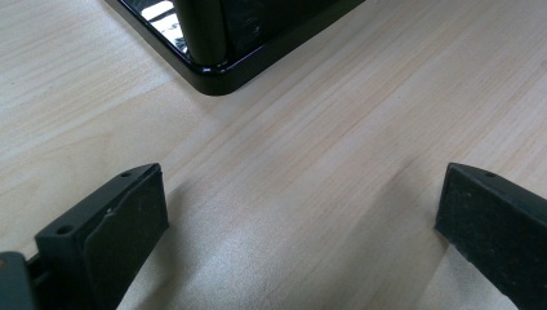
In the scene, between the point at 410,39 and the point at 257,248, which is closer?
the point at 257,248

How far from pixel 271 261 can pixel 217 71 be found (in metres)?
0.07

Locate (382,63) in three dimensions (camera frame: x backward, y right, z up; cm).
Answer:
(-12.9, 5.0, 4.2)

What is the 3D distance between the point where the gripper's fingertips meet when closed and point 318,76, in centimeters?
4.5

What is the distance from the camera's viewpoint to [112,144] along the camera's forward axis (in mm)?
110

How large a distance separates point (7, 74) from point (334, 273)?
162 mm

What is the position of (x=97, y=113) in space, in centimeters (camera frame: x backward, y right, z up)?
(-11.6, -7.4, 1.8)

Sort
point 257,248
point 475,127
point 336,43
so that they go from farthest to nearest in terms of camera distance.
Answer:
point 336,43 → point 475,127 → point 257,248

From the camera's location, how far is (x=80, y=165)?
0.348 feet

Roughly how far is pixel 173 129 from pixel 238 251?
0.06 metres

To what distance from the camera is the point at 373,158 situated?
4.24 inches

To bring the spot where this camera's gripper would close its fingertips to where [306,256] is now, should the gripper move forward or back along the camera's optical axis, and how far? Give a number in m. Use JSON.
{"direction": "back", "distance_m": 0.021}

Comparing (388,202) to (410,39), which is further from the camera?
(410,39)

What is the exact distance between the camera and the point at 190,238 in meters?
0.10

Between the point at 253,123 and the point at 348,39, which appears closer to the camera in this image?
the point at 253,123

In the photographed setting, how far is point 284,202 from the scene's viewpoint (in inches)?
3.94

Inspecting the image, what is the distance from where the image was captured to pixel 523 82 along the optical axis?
0.12 meters

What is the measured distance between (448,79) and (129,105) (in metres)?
0.14

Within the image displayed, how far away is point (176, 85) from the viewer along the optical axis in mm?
123

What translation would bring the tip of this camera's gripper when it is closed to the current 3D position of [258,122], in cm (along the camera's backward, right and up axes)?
(-0.1, -1.6, 2.1)

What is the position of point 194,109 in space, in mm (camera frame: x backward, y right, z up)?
(-118, -33, 19)

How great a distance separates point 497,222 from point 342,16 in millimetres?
118

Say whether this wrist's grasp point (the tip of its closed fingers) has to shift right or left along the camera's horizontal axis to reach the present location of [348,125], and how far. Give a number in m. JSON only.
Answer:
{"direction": "right", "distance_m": 0.021}

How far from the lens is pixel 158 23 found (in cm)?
12.4

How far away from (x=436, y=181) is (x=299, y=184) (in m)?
0.05

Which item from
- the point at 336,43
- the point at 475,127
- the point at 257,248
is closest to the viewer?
the point at 257,248

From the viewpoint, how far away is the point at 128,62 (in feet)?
0.42
